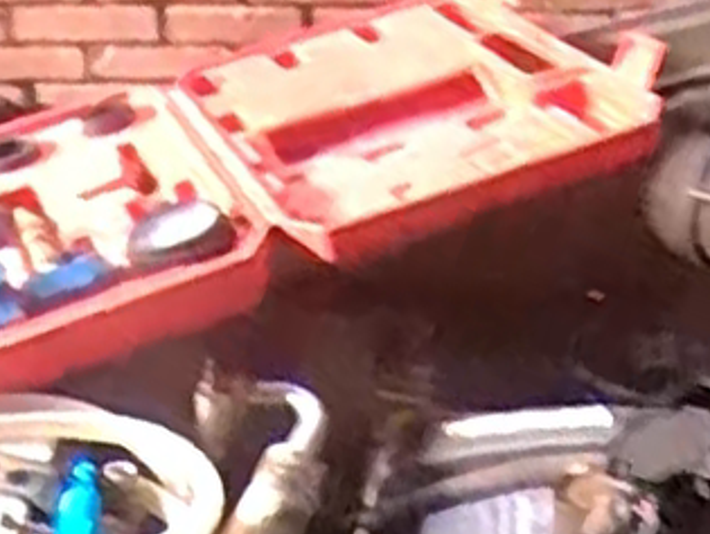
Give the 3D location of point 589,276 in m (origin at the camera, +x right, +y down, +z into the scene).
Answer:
(0.163, 0.006, 0.985)

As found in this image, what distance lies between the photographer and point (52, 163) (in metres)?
0.892

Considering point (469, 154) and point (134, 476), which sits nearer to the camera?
point (134, 476)

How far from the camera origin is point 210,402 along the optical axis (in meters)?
0.725

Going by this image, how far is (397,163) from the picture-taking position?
84.3 centimetres

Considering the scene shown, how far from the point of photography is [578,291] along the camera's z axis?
39.43 inches

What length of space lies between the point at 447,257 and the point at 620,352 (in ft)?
0.704

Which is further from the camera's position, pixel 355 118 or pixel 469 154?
pixel 355 118

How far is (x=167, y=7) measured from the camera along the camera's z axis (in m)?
2.212

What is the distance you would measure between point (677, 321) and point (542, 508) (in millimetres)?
300

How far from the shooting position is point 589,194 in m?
0.940

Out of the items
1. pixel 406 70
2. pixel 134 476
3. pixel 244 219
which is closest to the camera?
pixel 134 476

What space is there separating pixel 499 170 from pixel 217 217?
17.0 cm

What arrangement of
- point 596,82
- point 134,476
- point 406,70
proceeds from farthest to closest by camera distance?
point 406,70 > point 596,82 > point 134,476

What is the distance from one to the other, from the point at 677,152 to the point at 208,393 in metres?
0.290

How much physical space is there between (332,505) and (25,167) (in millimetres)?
303

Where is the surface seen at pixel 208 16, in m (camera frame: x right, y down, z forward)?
(-0.232, -0.396, 2.237)

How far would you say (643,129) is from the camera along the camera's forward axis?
2.670ft

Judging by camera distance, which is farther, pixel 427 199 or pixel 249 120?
pixel 249 120

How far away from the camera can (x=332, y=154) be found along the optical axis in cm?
86.6

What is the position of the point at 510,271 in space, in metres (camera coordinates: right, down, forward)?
(0.095, 0.003, 0.868)

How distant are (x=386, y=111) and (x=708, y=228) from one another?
9.42 inches

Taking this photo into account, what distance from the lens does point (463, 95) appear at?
2.934 ft
